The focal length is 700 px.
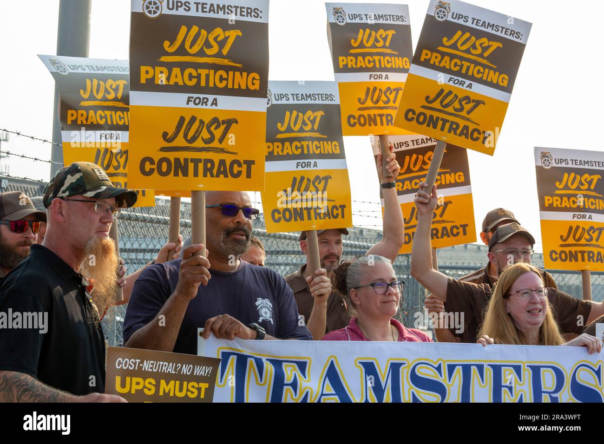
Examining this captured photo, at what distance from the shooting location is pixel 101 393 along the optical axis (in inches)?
117

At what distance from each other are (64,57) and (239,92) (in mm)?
2124

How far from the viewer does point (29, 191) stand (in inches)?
358

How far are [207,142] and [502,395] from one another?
2.11 meters

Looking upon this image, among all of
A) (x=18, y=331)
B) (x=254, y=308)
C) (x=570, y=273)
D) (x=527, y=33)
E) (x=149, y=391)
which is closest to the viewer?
(x=18, y=331)

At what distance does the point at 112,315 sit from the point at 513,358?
2852 mm

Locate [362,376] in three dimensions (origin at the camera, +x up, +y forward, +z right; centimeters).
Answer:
(-82, 372, 32)

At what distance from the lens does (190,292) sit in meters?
3.23

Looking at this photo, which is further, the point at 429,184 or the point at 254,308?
the point at 429,184

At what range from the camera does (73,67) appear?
17.1ft

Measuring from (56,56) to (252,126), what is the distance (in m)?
2.21

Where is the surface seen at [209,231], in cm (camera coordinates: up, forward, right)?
(-5, 395, -52)

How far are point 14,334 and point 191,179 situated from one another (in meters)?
1.34

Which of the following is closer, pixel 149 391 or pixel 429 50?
pixel 149 391

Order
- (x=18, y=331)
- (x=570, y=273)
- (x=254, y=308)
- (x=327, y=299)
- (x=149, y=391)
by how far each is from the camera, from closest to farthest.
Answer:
(x=18, y=331) < (x=149, y=391) < (x=254, y=308) < (x=327, y=299) < (x=570, y=273)

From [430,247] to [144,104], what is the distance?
8.06ft

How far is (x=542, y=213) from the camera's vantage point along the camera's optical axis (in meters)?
6.33

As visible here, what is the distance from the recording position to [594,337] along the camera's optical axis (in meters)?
4.12

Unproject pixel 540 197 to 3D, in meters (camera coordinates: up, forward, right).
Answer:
(0.22, 6.33, 2.15)

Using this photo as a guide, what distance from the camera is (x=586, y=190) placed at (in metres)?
6.46

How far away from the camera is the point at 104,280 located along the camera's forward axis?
10.5ft

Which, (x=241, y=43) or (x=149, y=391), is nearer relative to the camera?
(x=149, y=391)

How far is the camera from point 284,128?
17.1ft
